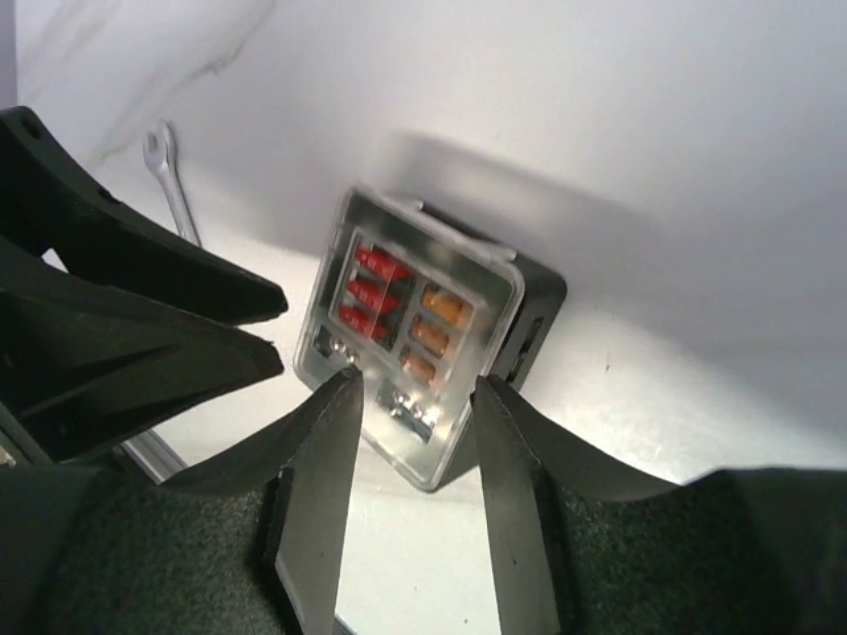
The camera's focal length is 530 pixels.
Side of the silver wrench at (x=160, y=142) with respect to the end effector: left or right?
left
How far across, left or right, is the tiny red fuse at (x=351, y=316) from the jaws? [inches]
left: 0.9
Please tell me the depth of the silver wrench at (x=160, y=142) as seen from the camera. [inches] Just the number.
13.5
